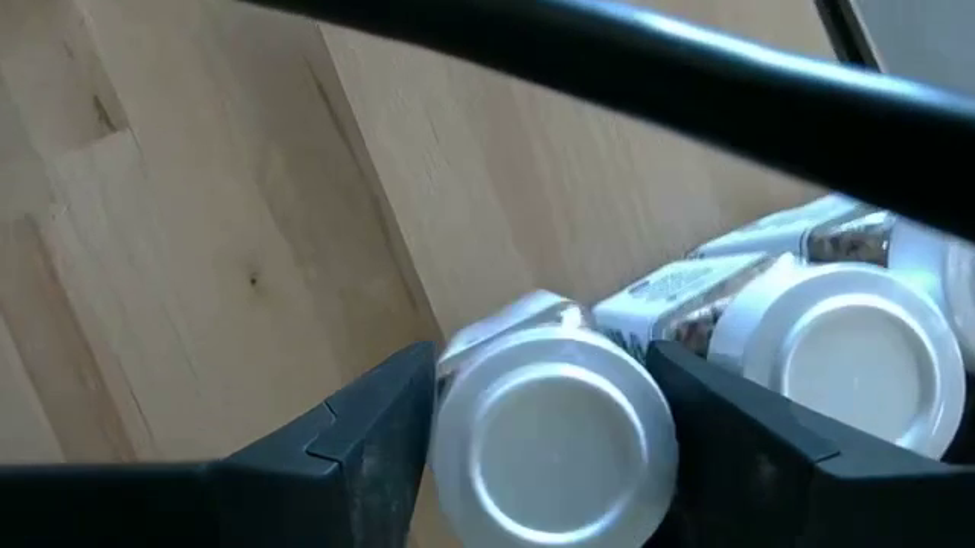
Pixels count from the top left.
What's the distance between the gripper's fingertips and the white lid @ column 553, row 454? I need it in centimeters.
2.9 cm

